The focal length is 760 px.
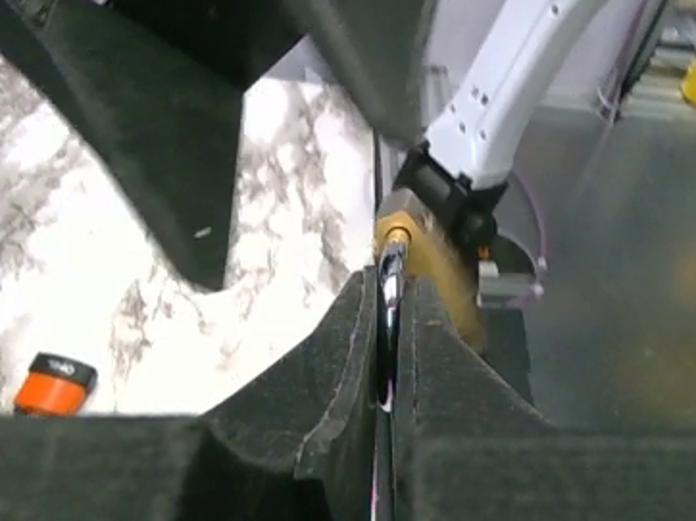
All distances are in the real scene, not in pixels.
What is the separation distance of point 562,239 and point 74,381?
47.5 centimetres

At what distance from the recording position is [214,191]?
20.8 cm

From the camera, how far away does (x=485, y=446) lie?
3.4 cm

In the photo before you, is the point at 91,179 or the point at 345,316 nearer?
the point at 345,316

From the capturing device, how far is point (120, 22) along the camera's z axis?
0.213m

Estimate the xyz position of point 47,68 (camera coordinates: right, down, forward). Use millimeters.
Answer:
(-78, -50, 200)

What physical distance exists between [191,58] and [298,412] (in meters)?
0.166

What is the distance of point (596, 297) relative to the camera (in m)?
0.727

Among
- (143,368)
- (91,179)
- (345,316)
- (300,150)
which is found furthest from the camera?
(300,150)

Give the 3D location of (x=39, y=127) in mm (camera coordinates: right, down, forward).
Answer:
(-304, -133, 770)

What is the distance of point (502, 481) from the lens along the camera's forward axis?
3.3 cm

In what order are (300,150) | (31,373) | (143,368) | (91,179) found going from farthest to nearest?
1. (300,150)
2. (91,179)
3. (143,368)
4. (31,373)

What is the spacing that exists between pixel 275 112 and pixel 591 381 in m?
0.436

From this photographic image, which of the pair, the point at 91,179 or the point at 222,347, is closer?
the point at 222,347

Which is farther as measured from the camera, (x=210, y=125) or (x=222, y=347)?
(x=222, y=347)

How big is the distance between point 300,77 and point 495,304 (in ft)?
1.197

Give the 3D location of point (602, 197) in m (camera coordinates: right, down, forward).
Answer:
(0.285, -0.071, 0.817)

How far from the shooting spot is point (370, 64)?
0.503 ft

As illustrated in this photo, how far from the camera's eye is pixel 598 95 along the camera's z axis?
90.3cm

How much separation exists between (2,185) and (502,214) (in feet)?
1.582

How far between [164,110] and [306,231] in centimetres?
52.3

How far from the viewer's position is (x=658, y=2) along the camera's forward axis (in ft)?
2.576

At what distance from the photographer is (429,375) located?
0.307ft
